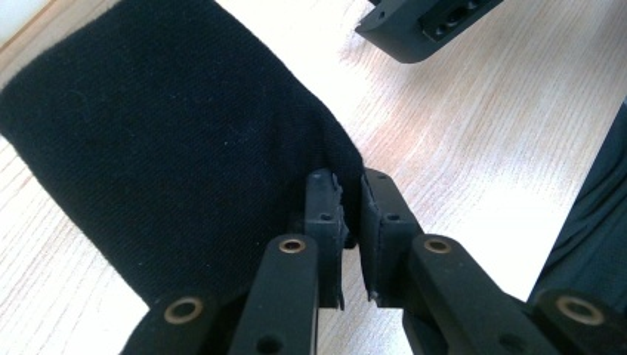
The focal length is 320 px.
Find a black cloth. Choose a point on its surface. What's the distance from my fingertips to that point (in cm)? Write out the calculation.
Where the fingertips would meet: at (341, 198), depth ~ 11.4 cm
Black cloth: at (170, 148), depth ~ 8.6 cm
Forward = object depth - fingertip depth = 8.6 - 11.4 = -2.8 cm
Right of the fingertips ~ -4.8 cm
Down from the fingertips ~ -1.5 cm
Distance = sqrt(forward**2 + right**2 + down**2) = sqrt((-2.8)**2 + (-4.8)**2 + (-1.5)**2) = 5.8 cm
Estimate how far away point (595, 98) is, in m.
0.145
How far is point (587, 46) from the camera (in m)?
0.150
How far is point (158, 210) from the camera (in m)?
0.084
